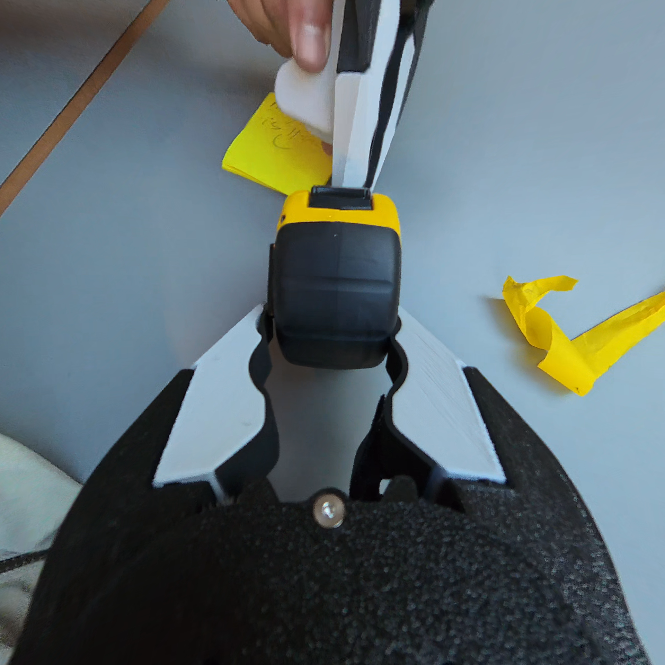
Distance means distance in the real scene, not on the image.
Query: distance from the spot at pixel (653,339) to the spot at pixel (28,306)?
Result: 15.6in.
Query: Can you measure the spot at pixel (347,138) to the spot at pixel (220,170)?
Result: 4.6in.
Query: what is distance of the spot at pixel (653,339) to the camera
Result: 6.6in.
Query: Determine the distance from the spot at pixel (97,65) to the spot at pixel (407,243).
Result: 11.9in.
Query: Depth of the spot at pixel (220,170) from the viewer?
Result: 8.1in.
